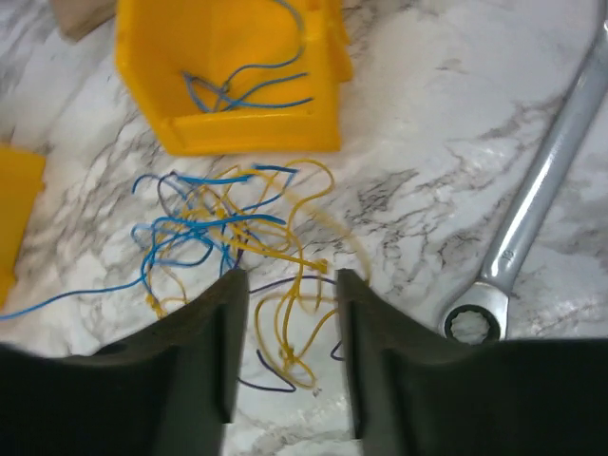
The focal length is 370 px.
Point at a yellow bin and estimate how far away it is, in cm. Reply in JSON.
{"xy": [203, 38], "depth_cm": 26.7}
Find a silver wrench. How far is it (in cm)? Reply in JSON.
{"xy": [486, 296], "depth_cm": 20.5}
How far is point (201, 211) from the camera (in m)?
0.275
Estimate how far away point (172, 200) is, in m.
0.284
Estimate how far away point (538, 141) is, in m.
0.208
